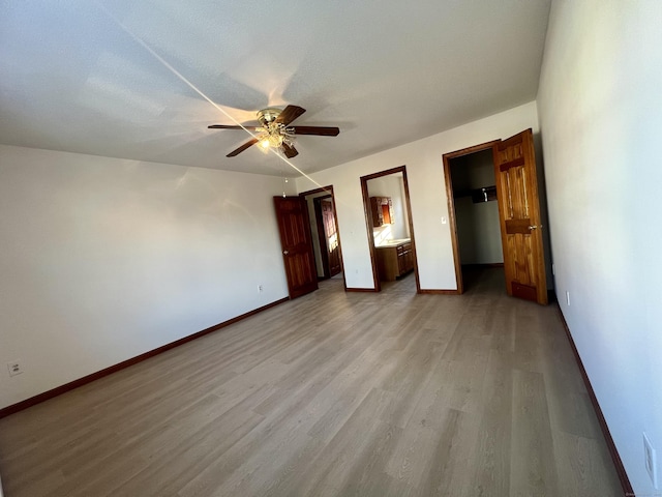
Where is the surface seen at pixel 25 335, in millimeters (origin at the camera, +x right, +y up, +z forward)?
(-2947, -843, 2604)

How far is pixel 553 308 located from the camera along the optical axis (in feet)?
9.94

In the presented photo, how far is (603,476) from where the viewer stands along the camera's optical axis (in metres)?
1.18

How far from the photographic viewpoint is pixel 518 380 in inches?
74.8

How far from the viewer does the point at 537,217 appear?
2982 mm

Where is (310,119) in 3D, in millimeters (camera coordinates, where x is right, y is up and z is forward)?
(-217, 1382, 2898)

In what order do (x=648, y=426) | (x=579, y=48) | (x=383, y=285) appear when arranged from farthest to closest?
(x=383, y=285) → (x=579, y=48) → (x=648, y=426)

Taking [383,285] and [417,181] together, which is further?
[383,285]

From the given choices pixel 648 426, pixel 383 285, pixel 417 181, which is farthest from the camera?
pixel 383 285

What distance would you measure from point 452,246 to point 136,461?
410 centimetres

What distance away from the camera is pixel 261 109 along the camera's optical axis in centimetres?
246

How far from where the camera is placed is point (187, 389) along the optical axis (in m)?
2.47

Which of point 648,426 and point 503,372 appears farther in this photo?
point 503,372

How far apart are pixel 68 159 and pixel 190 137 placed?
136cm

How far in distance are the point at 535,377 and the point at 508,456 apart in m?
0.81

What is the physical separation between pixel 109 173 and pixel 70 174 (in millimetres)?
346

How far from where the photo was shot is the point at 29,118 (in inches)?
85.7

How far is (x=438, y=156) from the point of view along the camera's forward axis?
158 inches

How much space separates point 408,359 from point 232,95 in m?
2.70

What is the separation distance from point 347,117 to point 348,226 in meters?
2.39

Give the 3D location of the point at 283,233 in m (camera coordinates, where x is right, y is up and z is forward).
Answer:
(-0.92, 0.29, 5.28)

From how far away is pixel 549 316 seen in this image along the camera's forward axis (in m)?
2.85

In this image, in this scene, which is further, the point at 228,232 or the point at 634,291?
the point at 228,232
